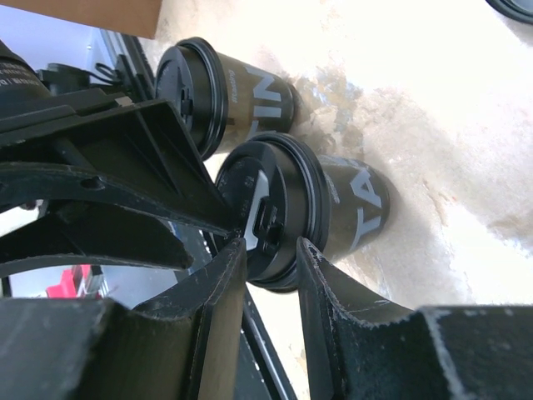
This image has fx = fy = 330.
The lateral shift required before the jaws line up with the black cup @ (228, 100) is 0.030 m to the left.
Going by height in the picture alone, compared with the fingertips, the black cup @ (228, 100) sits higher.
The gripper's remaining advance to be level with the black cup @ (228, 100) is 0.121 m.
